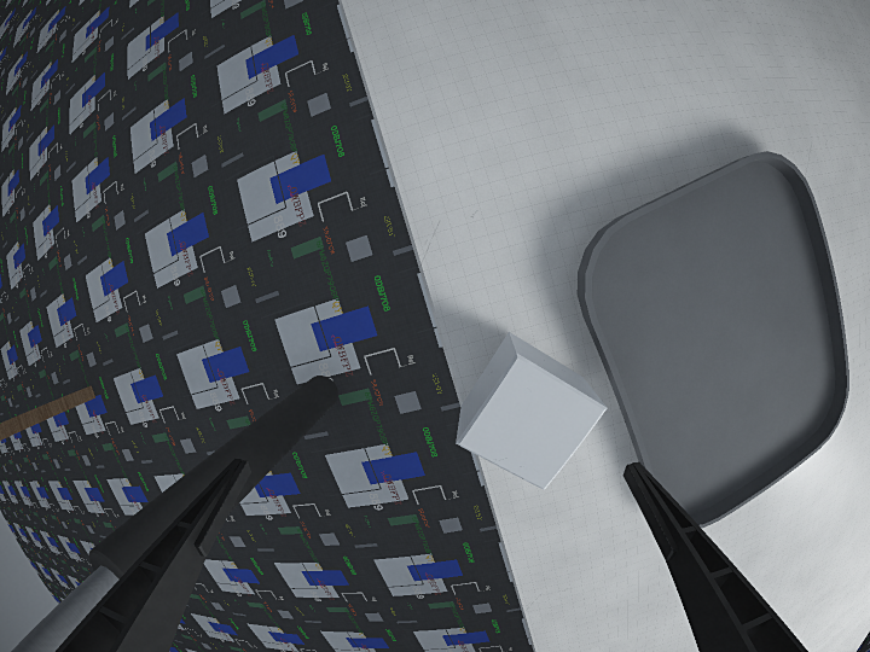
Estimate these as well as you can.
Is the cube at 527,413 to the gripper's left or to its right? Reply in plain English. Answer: Relative to the end effector, the cube at 527,413 falls on the right.
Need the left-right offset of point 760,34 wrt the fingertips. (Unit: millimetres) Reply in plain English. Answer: The off-center distance of point 760,34 from the gripper centerline is 213 millimetres right.
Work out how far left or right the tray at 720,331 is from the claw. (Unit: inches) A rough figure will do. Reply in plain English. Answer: The arm's lateral step to align the jaws with the tray at 720,331 is 6 inches right.
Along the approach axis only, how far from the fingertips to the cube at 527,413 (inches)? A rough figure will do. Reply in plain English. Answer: The axial distance from the jaws to the cube at 527,413 is 2 inches.
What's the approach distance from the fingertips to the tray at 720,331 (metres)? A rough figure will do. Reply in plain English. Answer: The forward offset of the tray at 720,331 from the gripper's fingertips along the tool axis is 0.09 metres.
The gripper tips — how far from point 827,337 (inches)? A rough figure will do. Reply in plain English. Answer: Point 827,337 is located 11 inches from the end effector's fingertips.
